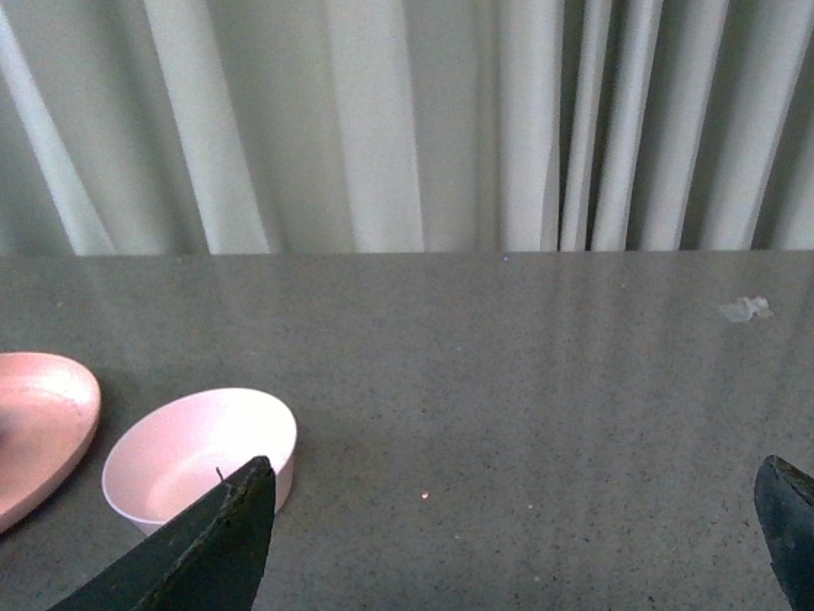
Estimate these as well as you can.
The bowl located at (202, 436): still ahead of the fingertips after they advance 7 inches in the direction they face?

yes

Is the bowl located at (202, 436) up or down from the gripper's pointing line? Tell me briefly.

You'd move down.

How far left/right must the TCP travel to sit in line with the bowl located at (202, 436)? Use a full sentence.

I need to move sideways to line up with the bowl located at (202, 436), and the move is 7.8 inches to the left.

